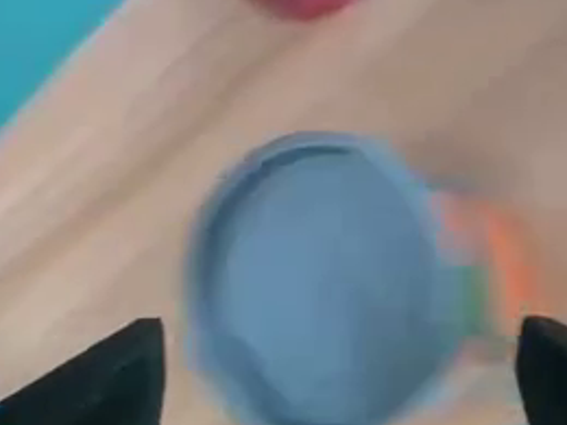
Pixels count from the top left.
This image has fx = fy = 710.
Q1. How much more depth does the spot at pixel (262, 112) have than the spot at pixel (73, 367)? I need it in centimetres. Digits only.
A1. 14.1

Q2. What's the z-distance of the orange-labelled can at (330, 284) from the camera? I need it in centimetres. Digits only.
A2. 15.0

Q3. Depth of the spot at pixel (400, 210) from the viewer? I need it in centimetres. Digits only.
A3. 14.1

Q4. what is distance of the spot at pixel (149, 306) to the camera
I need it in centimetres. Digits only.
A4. 24.4

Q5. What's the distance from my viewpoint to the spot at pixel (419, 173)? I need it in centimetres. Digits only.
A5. 19.7

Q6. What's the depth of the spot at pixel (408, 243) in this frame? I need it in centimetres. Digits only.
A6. 13.8

